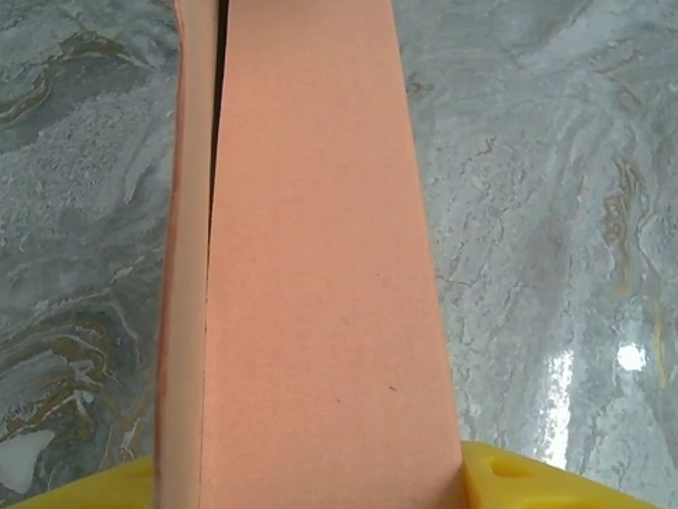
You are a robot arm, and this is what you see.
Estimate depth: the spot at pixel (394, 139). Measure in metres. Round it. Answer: Approximately 0.11 metres
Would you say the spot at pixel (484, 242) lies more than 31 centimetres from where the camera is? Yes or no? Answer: No
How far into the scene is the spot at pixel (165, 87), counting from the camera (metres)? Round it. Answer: Approximately 0.27 metres
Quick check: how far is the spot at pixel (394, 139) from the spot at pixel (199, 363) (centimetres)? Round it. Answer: Approximately 6 centimetres
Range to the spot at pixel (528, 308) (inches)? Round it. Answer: Approximately 9 inches
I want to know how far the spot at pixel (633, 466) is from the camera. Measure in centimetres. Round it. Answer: Approximately 21 centimetres
